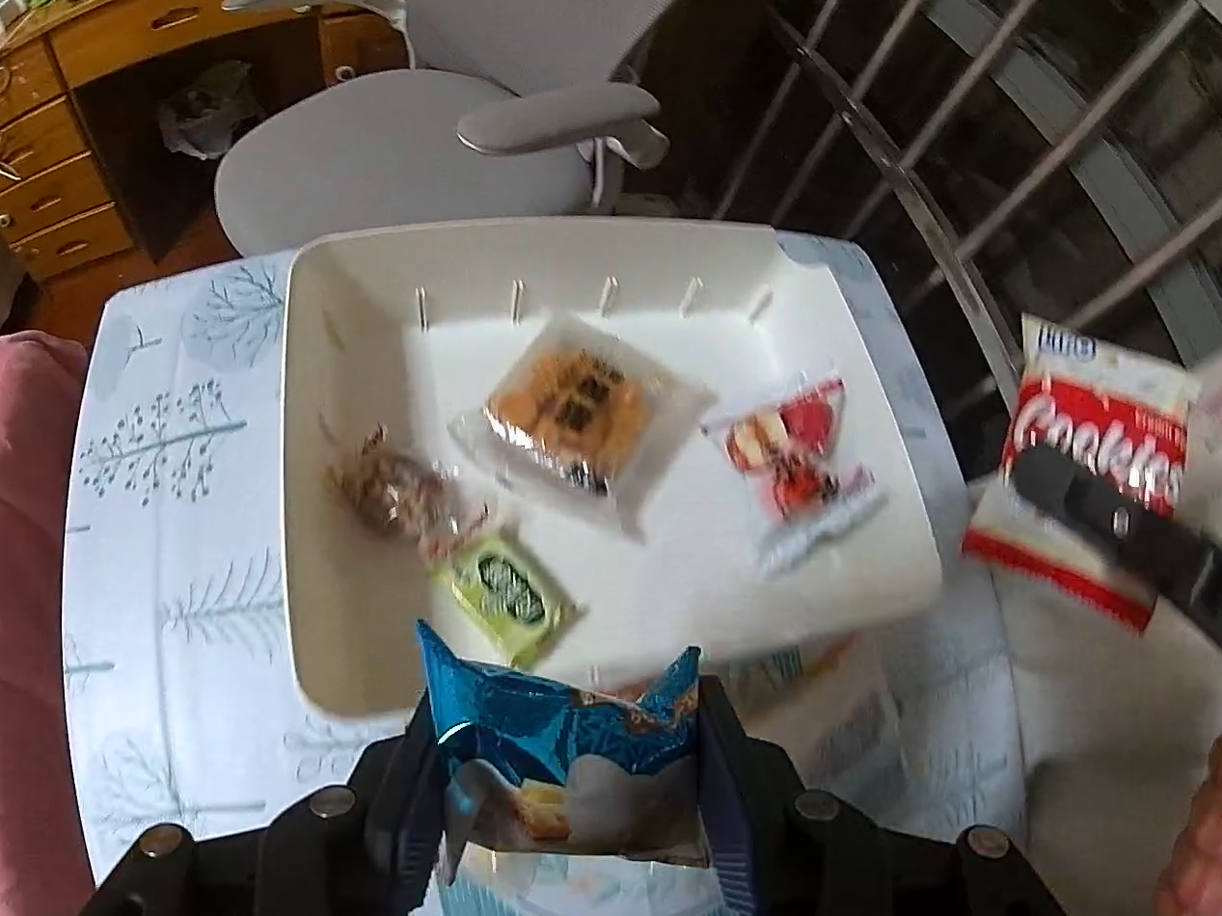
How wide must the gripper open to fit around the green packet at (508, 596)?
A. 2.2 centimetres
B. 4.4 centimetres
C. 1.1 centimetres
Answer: B.
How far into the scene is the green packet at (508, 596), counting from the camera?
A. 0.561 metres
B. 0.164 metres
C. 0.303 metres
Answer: C.
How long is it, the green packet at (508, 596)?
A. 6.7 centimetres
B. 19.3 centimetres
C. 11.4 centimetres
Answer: A.
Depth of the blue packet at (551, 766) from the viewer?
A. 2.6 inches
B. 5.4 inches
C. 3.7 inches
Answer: C.
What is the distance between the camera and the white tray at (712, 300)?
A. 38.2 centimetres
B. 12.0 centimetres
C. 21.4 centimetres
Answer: A.
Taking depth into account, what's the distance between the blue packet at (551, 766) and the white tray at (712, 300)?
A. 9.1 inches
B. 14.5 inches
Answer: B.
